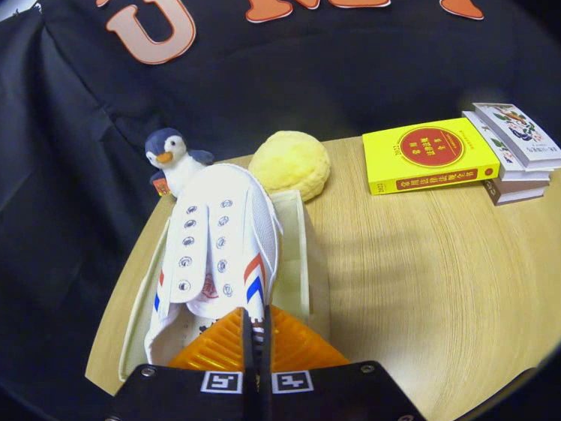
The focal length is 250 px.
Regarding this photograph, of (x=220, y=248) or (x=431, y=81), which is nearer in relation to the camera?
(x=220, y=248)

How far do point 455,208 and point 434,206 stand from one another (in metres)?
0.042

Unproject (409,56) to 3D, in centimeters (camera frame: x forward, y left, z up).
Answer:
(41.1, -32.1, 41.1)

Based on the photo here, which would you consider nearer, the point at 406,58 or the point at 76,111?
the point at 406,58

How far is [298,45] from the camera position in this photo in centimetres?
46.1

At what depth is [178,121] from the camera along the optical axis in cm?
72.3

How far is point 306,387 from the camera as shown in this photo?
6.1 cm

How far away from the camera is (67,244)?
61.6 cm

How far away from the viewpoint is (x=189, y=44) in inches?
19.03

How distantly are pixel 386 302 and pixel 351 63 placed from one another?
1.879 feet

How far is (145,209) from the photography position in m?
0.919

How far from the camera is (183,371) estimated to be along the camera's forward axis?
6.5cm

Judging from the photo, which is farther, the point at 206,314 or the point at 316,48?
the point at 316,48

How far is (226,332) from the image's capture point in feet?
0.350

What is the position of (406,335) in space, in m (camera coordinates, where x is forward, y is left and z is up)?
(0.251, -0.168, -0.184)

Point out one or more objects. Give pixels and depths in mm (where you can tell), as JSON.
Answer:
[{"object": "toy penguin", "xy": [173, 158], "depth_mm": 482}, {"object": "pale storage box", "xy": [302, 256]}, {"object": "yellow bun", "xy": [291, 163], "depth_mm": 408}, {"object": "light wooden table", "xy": [443, 279], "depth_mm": 285}]

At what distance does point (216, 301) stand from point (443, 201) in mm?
413

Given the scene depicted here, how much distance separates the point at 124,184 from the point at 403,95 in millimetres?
1008
